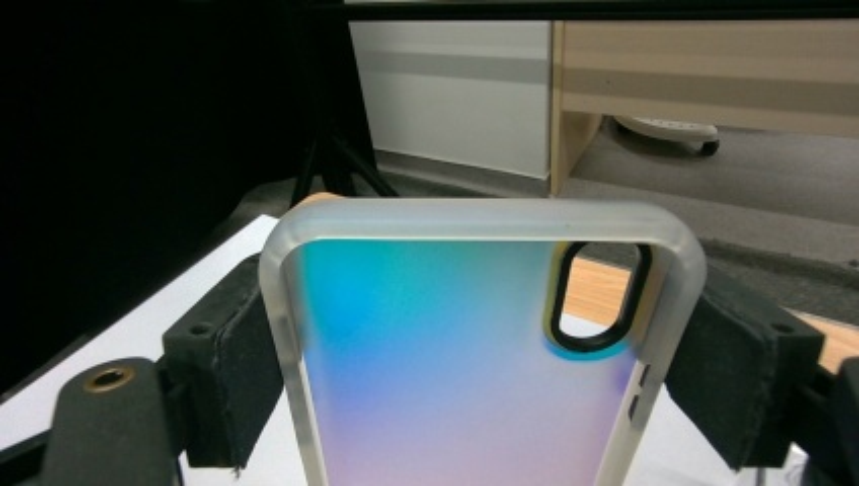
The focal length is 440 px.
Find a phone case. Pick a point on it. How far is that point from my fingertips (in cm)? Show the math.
Where the fingertips would meet: at (463, 267), depth ≈ 11.2 cm
Phone case: at (446, 393), depth ≈ 8.4 cm
Forward = object depth − fingertip depth = 8.4 − 11.2 = -2.8 cm
Right of the fingertips ≈ -0.5 cm
Down from the fingertips ≈ 2.3 cm
Straight-line distance = √(forward² + right² + down²) = √((-2.8)² + (-0.5)² + 2.3²) = 3.7 cm
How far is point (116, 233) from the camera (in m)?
1.170
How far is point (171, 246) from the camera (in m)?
1.330
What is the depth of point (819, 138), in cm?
162.3
